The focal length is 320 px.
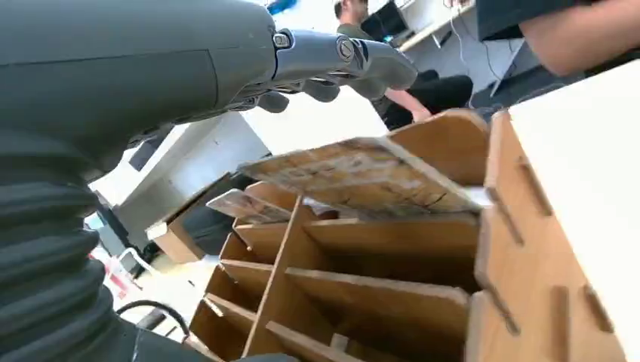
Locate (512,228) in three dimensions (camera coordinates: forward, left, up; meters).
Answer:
(0.087, -0.051, -0.012)

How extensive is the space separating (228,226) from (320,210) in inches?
15.47

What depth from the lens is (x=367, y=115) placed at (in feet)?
1.545

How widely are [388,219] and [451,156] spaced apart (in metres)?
0.032

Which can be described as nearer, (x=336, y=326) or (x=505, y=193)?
(x=505, y=193)

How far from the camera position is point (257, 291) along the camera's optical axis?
0.670ft

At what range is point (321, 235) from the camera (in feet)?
0.495

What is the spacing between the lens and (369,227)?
12.3 cm

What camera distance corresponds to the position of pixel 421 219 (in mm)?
103

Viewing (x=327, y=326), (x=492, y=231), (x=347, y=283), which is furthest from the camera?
(x=327, y=326)

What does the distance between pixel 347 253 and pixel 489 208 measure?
7.7cm

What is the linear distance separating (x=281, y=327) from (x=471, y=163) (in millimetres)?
98

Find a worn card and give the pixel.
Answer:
[363, 177]

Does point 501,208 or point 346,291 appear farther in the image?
point 346,291

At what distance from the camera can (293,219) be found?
0.153 meters

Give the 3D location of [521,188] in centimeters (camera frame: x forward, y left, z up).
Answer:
(9.4, -5.7, -0.1)

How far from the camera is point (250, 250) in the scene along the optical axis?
23.6cm

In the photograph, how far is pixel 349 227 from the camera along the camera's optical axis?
13.1 cm
